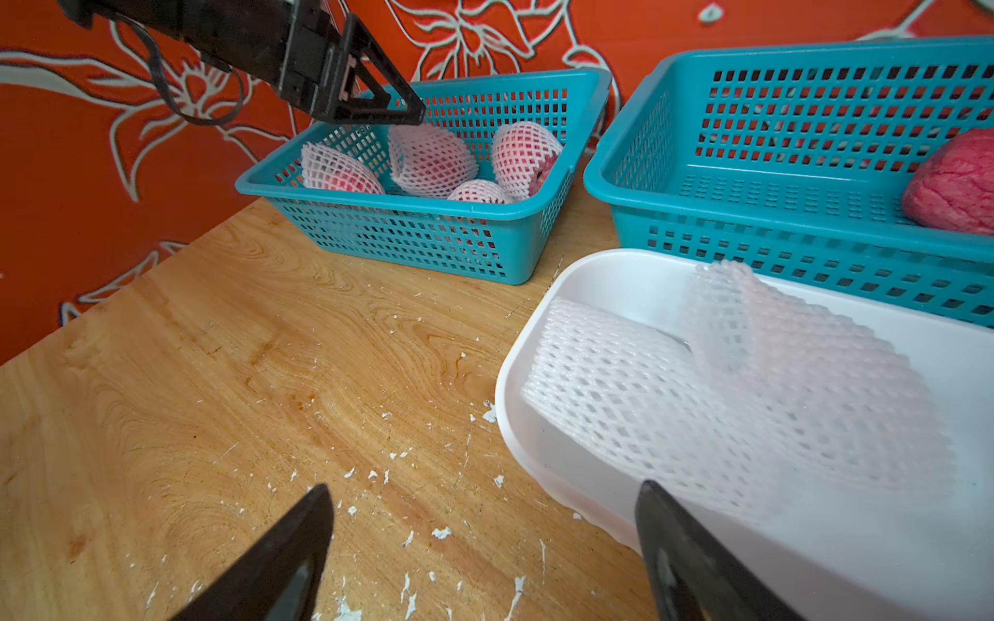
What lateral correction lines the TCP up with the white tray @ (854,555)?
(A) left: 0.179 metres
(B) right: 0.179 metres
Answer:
(B)
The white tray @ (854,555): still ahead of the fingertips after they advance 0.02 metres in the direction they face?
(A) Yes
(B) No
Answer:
(A)
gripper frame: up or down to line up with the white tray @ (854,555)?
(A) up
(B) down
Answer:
(B)
